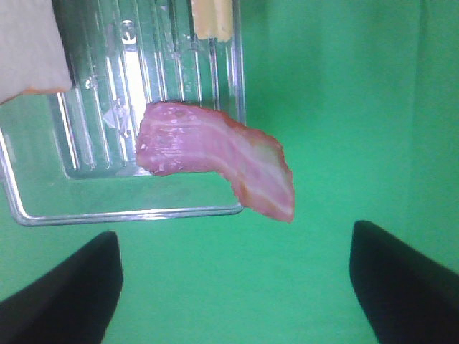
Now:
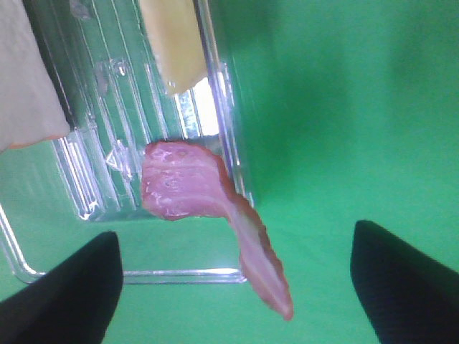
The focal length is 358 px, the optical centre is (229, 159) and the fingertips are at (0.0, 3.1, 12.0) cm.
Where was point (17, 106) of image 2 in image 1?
[35, 53]
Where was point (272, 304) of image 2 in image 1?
[274, 214]
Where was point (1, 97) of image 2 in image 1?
[24, 42]
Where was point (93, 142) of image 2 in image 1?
[92, 101]
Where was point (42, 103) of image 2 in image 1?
[54, 55]
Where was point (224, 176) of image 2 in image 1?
[234, 121]
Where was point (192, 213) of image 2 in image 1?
[182, 169]
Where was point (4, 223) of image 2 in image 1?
out of view
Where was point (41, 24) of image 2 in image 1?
out of view
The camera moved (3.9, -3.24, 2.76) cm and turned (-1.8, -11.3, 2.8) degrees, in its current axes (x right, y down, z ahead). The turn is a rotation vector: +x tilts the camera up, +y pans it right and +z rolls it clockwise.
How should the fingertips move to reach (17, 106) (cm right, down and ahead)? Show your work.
Same point in image 1: (35, 53)
Lens distortion: small
With the camera's turn undone = (35, 53) rotated by (1.8, 11.3, -2.8) degrees = (113, 57)
Parallax in x = 113 - 17 = 96 px
Pixels from centre = 113 - 229 = -116 px
Depth = (focal length × move right - pixels from centre × move ahead) / parallax = (358 × 3.9 - (-116) × 2.76) / 96 = (1396.2 - (-320.16)) / 96 = 1716.36 / 96 = 17.9 cm
Right of the camera = (x - centre x) × depth / focal length = (17 - 229) × 17.9 / 358 = -10.6 cm
Down from the camera = (y - centre y) × depth / focal length = (106 - 159) × 17.9 / 358 = -2.6 cm
Offset = (right, down, depth) - fingertips = (-10.6, -2.6, 17.9) - (0.0, 3.1, 12.0) = (-10.6, -5.7, 5.9) cm
Between the fingers? no
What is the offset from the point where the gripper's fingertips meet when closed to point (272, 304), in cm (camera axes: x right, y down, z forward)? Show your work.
Same point in image 1: (274, 214)
Lens distortion: small
With the camera's turn undone = (274, 214) rotated by (1.8, 11.3, -2.8) degrees = (351, 201)
Parallax in y = 201 - 304 = -103 px
Pixels from centre = 201 - 159 = 42 px
Depth = (focal length × move down - pixels from centre × move ahead) / parallax = (358 × (-3.24) - 42 × 2.76) / (-103) = (-1159.92 - 115.92) / (-103) = -1275.84 / (-103) = 12.4 cm
Right of the camera = (x - centre x) × depth / focal length = (272 - 229) × 12.4 / 358 = 1.5 cm
Down from the camera = (y - centre y) × depth / focal length = (304 - 159) × 12.4 / 358 = 5.0 cm
Offset = (right, down, depth) - fingertips = (1.5, 5.0, 12.4) - (0.0, 3.1, 12.0) = (1.5, 1.9, 0.4) cm
Between the fingers? no
